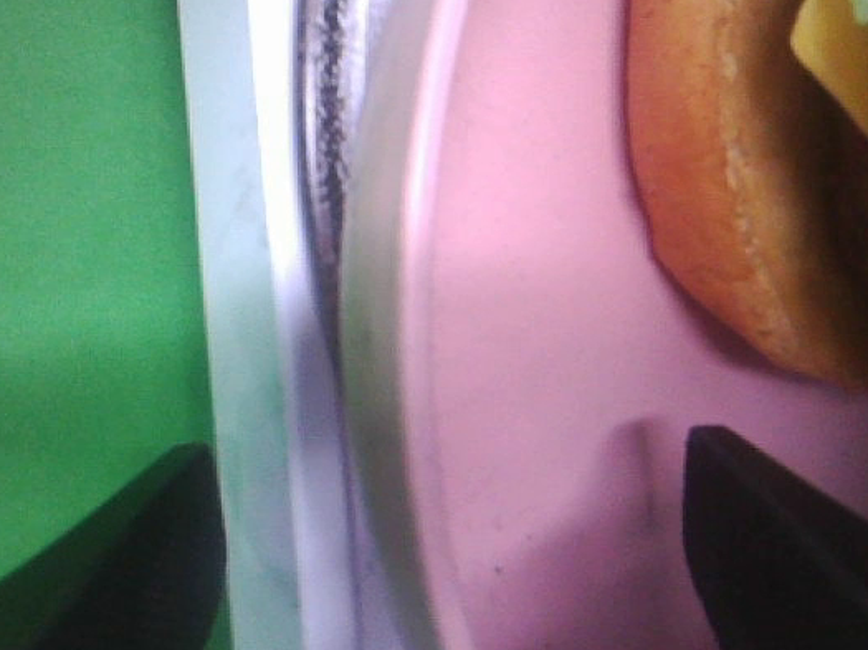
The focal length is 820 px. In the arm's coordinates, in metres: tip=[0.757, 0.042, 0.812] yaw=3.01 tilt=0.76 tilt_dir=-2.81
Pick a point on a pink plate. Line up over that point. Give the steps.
Pink plate: at (531, 406)
Where the gripper would land: (443, 493)
Error right in the picture ≈ 0.016 m
Error up in the picture ≈ 0.011 m
Picture right, in the arm's axes = (cos(yaw), sin(yaw)) = (cos(3.01), sin(3.01)) = (-0.991, 0.131)
Picture up, in the arm's axes = (-sin(yaw), cos(yaw)) = (-0.131, -0.991)
Move = error right · picture right + error up · picture up = 0.016 · (-0.991, 0.131) + 0.011 · (-0.131, -0.991) = (-0.017, -0.009) m
New position = tip + move = (0.757, 0.042) + (-0.017, -0.009) = (0.740, 0.033) m
Distance to move = √((-0.017)² + (-0.009)²) = 0.019 m
Lined up before the move (within 0.02 m)? 0.019 < 0.02, so yes
